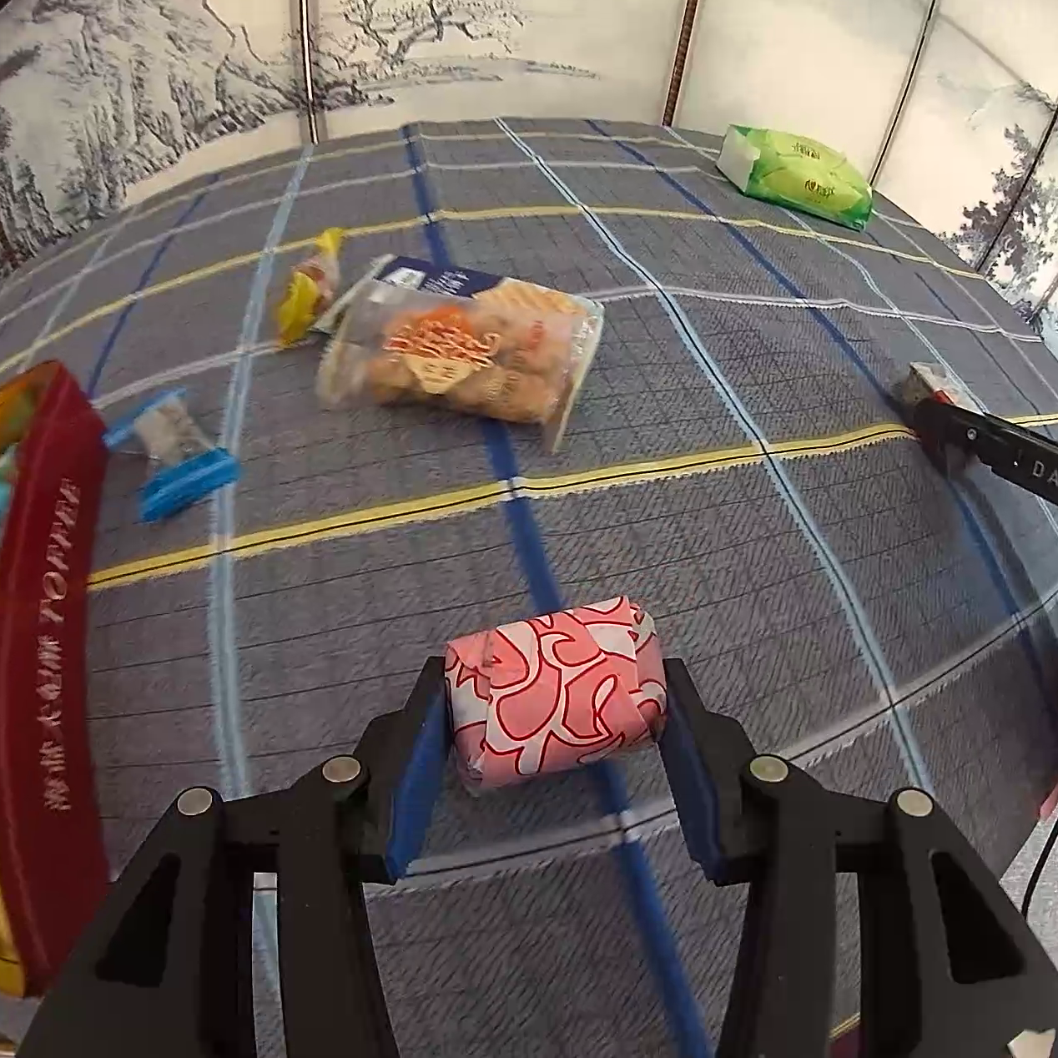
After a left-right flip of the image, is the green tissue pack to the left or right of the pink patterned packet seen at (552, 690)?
left

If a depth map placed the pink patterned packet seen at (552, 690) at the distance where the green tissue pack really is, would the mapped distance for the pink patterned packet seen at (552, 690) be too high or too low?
too high

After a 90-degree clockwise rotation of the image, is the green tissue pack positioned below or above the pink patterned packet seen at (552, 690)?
below

